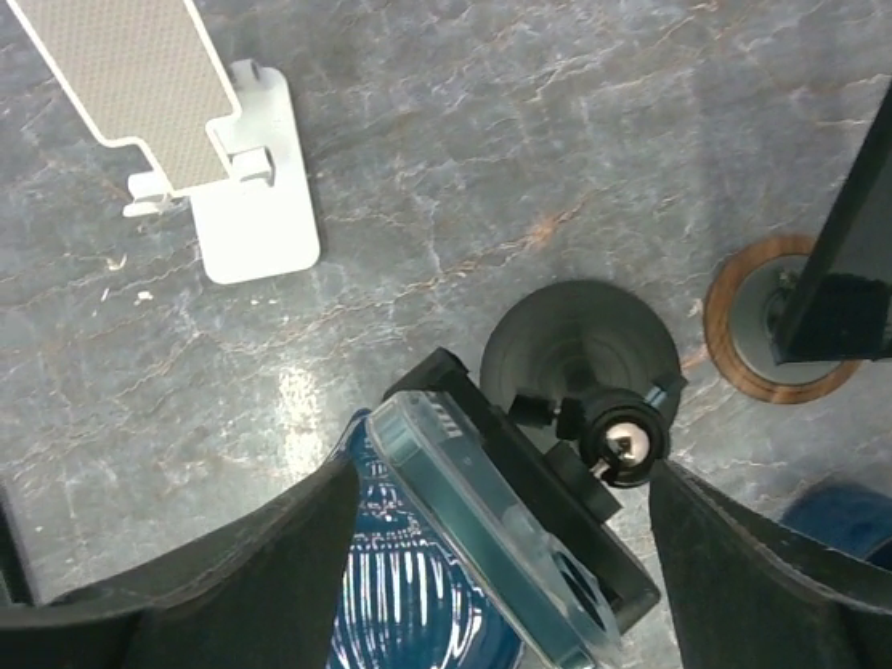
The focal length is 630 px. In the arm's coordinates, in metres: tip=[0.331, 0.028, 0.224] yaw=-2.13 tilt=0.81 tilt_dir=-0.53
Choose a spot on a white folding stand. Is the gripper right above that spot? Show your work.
White folding stand: pixel (137, 64)
Going straight down, the gripper lands at: (502, 473)
Error right in the picture: about -0.148 m
Error up in the picture: about 0.143 m
Picture right, in the arm's axes = (cos(yaw), sin(yaw)) = (cos(-2.13), sin(-2.13)) = (-0.531, -0.848)
Picture up, in the arm's axes = (-sin(yaw), cos(yaw)) = (0.848, -0.531)
Move = error right * picture right + error up * picture up = -0.148 * (-0.531, -0.848) + 0.143 * (0.848, -0.531) = (0.200, 0.050) m
Goal = tip + move = (0.331, 0.028) + (0.200, 0.050) = (0.531, 0.078) m
Distance to move = sqrt(0.200^2 + 0.050^2) = 0.206 m
Lined up (within 0.02 m)? 0.206 >= 0.02, so no
